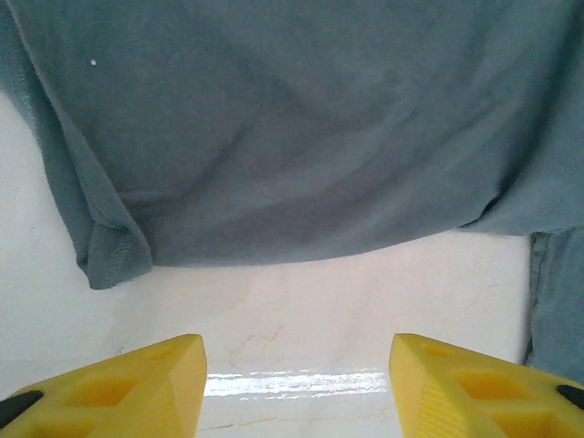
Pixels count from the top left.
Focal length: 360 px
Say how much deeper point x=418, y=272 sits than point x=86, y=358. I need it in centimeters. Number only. 5.9
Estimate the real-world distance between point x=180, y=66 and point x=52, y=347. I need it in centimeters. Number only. 15.8
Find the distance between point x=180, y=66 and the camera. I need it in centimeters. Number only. 19.3
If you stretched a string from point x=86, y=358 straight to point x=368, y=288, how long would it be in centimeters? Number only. 16.1
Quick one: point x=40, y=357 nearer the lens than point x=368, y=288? Yes.
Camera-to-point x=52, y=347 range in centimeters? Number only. 17.5
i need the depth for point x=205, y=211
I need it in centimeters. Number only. 19.6
